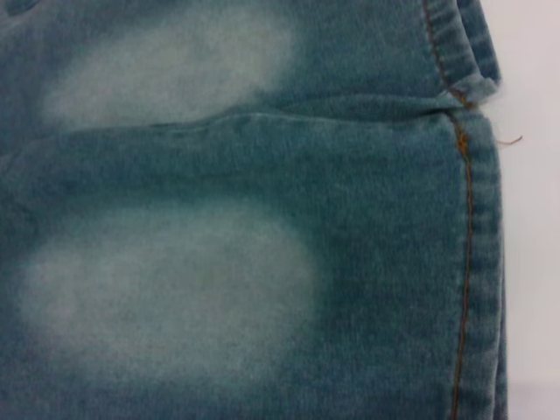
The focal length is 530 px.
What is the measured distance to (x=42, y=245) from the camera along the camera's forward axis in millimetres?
315

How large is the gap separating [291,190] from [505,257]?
0.103 meters

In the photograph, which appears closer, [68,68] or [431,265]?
[431,265]

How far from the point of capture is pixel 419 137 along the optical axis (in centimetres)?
25.0

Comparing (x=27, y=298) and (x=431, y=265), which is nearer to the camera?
(x=431, y=265)

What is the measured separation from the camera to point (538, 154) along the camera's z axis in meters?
0.237

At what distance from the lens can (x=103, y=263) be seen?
297mm

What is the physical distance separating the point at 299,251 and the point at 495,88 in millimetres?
119

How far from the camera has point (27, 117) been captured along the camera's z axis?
0.356m

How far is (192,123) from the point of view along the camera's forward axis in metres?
0.299

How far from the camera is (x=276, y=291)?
0.845 ft

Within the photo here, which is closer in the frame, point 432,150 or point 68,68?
point 432,150

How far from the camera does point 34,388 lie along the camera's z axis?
288 mm

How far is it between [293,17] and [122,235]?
0.158 meters

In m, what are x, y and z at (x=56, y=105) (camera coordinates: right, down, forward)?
(-0.151, -0.070, 0.351)

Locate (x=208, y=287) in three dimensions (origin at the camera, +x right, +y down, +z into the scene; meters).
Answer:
(-0.040, 0.039, 0.271)

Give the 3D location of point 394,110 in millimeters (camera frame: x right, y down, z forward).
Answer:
(52, -49, 257)

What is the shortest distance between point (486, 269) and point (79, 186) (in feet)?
0.729

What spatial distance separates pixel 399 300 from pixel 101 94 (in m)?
0.229

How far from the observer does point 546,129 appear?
23.9cm

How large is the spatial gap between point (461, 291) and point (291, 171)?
0.098m
